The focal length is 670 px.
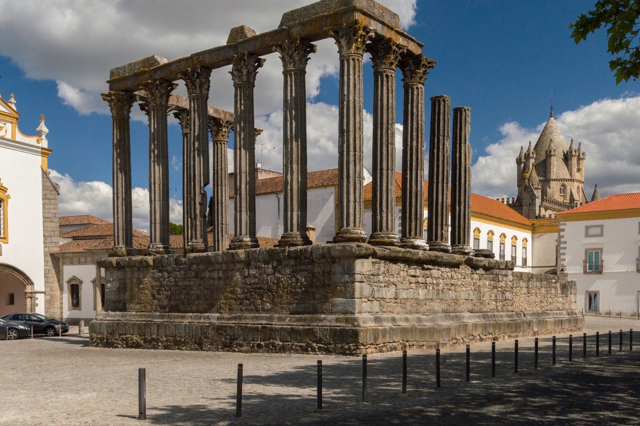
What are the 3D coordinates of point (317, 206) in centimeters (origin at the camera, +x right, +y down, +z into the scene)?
(-16, -43, 4581)

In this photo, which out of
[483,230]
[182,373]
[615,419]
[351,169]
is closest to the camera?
[615,419]

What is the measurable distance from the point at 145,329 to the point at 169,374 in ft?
25.5

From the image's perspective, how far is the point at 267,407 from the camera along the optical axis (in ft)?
29.8

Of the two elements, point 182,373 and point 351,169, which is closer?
point 182,373

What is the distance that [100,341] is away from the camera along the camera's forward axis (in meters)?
21.4

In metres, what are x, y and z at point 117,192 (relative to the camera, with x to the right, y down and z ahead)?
(-7.14, -0.71, 23.22)

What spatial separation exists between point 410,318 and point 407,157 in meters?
4.88

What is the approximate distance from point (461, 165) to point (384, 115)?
16.1 ft

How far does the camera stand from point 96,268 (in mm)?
33238

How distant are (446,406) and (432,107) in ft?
43.1

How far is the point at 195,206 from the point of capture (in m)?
21.2

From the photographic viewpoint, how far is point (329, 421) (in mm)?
8186

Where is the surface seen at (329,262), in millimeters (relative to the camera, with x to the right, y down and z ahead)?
(222, 1179, 16223)

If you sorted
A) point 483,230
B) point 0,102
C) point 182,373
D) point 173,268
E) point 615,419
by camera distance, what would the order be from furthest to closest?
1. point 483,230
2. point 0,102
3. point 173,268
4. point 182,373
5. point 615,419

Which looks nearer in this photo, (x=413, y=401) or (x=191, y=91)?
(x=413, y=401)

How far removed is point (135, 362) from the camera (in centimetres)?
1555

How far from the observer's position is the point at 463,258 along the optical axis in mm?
19497

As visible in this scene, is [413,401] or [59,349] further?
[59,349]

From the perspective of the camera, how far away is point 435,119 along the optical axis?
20.6m

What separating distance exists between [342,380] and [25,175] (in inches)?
1162

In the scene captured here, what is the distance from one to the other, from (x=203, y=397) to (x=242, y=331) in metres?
7.65

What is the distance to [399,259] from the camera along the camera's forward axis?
1693 cm
